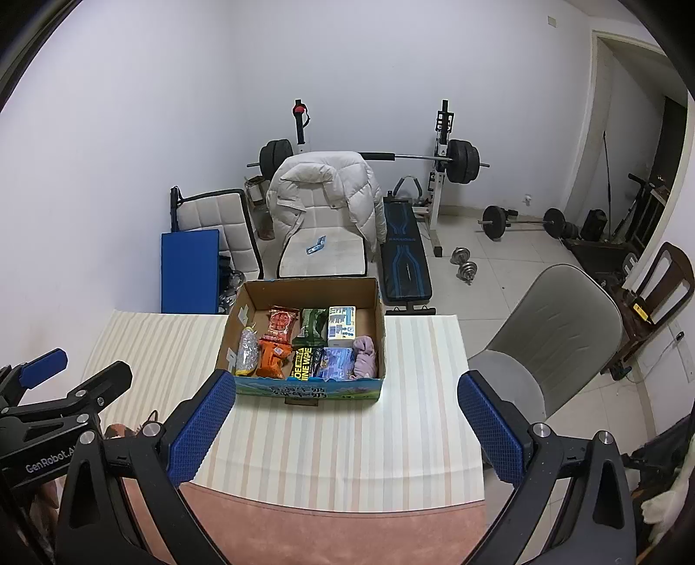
Q1. Need the farther of the spot at x=295, y=261 and the grey chair located at x=560, y=335 from the camera.
Options: the spot at x=295, y=261 | the grey chair located at x=560, y=335
A1. the spot at x=295, y=261

Q2. From where this photo was taken, how far away is the spot at x=388, y=218?
Options: 1.150 m | 1.760 m | 0.492 m | 0.752 m
A2. 1.760 m

Q3. Order the spot at x=494, y=500 and the spot at x=349, y=234 by distance to the camera: which is closest?
Options: the spot at x=494, y=500 | the spot at x=349, y=234
A3. the spot at x=494, y=500

Q4. Is it the spot at x=495, y=187 or the spot at x=246, y=459 that's farther from the camera?
Options: the spot at x=495, y=187 | the spot at x=246, y=459
A4. the spot at x=495, y=187

Q5. How far away from the viewer does the spot at x=272, y=443 sit?
Options: 0.451 m | 0.682 m
A5. 0.451 m

